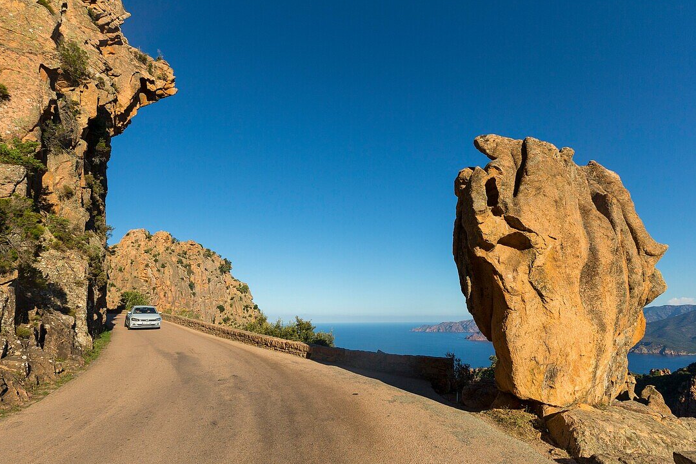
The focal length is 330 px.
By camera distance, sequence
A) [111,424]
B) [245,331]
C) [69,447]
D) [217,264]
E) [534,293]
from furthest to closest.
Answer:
[217,264] → [245,331] → [534,293] → [111,424] → [69,447]

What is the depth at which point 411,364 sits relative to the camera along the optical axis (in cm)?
1318

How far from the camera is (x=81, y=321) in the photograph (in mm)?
13984

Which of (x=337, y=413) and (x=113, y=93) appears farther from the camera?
(x=113, y=93)

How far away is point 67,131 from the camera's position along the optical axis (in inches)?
657

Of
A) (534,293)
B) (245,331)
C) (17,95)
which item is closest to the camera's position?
(534,293)

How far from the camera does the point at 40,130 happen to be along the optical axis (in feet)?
45.5

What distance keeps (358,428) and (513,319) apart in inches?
177

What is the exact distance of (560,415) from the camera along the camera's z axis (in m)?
7.03

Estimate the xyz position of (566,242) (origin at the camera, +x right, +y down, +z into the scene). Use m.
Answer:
(5.64, 0.28, 8.54)

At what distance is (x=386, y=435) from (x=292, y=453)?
2034mm

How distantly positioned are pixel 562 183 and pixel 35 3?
79.5 feet

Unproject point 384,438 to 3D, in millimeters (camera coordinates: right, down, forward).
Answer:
(748, 4171, 6680)

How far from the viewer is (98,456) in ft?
18.0

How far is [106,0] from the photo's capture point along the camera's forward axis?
2630 cm

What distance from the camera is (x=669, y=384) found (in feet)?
130

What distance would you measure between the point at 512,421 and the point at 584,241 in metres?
4.99

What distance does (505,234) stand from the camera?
28.2ft

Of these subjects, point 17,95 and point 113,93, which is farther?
point 113,93

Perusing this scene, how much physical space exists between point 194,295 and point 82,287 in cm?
5075

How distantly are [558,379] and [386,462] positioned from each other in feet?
16.0

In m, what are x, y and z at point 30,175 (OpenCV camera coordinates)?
(-11.80, -2.11, 12.21)

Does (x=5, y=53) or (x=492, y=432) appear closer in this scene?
(x=492, y=432)
